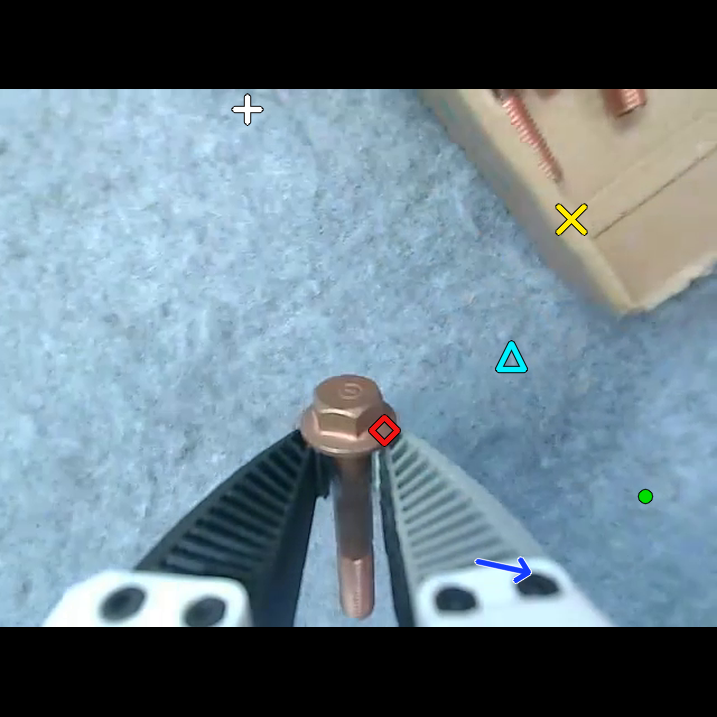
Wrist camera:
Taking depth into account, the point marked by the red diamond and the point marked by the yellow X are 6.1 centimeters apart.
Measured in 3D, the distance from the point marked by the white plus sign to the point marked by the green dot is 19.5 centimeters.
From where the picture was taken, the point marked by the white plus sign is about 15.4 centimeters away.
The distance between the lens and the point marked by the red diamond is 11.1 centimeters.
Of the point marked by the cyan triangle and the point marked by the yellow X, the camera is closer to the point marked by the yellow X.
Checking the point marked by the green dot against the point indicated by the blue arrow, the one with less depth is the point indicated by the blue arrow.
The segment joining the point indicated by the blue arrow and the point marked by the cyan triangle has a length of 11.1 centimeters.
